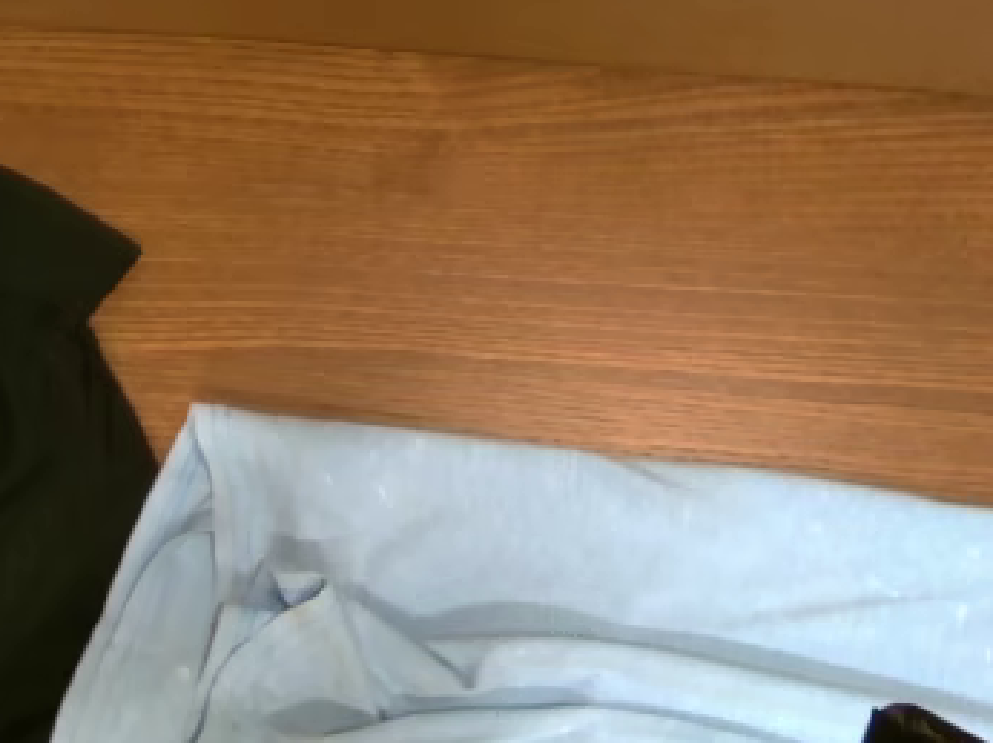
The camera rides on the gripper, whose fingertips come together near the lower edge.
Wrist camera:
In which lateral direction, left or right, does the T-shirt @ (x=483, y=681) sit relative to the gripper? Right
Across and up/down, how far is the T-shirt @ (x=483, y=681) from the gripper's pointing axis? Right by 29 mm / down by 228 mm
